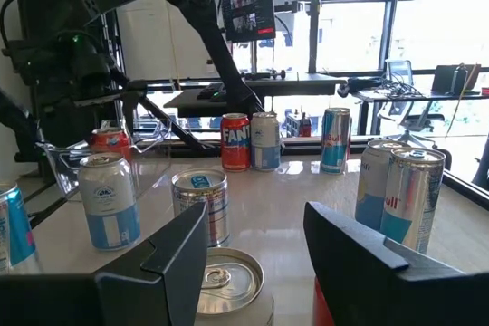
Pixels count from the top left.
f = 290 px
Input: remaining end effector advance to the silver can located at (200,184)?
(A) 14.9 cm
(B) 8.0 cm
Output: A
Input: In which direction and by how much should the end effector translate sideways to align with the silver can located at (200,184)?
(A) left: 4.0 cm
(B) right: 4.0 cm
Output: A
